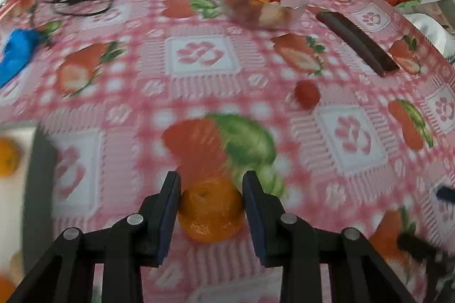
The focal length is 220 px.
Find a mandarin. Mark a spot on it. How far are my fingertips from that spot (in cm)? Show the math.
Where the fingertips would meet: at (210, 180), depth ≈ 13.1 cm
Mandarin: at (211, 211), depth ≈ 8.8 cm
Forward = object depth - fingertip depth = 8.8 - 13.1 = -4.3 cm
Right of the fingertips ≈ 0.1 cm
Down from the fingertips ≈ 0.3 cm
Distance = √(forward² + right² + down²) = √((-4.3)² + 0.1² + 0.3²) = 4.3 cm
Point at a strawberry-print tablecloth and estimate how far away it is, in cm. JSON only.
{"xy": [201, 51], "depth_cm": 22.4}
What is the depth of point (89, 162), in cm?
14.2
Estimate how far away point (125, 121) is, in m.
0.17
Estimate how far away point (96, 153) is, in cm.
14.7
